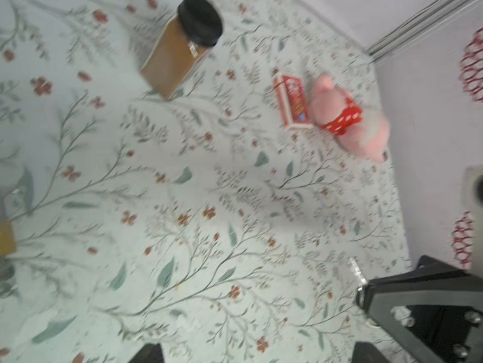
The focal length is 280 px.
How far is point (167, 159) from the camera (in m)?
0.319
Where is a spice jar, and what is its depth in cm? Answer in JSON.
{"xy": [195, 28], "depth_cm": 25.4}
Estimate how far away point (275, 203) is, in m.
0.414
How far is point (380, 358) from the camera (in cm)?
8.1
